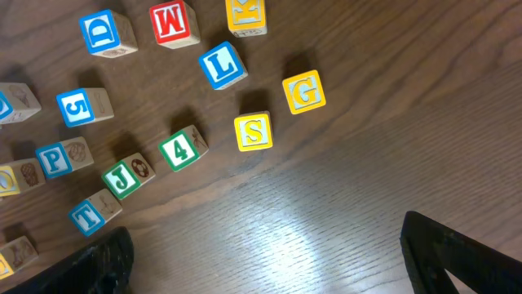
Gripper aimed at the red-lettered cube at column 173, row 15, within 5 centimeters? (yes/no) no
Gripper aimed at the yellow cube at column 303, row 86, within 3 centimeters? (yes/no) no
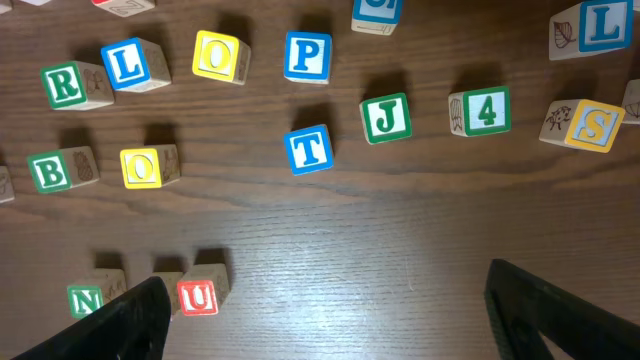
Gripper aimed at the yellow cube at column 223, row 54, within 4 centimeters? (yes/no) no
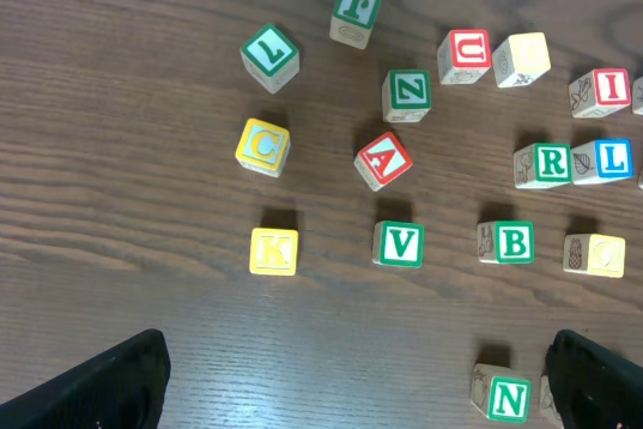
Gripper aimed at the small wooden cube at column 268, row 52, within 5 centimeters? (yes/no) no
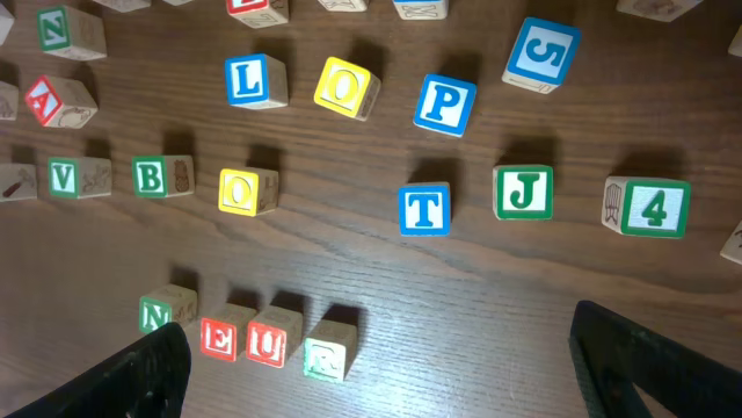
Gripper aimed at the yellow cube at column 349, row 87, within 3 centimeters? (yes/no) no
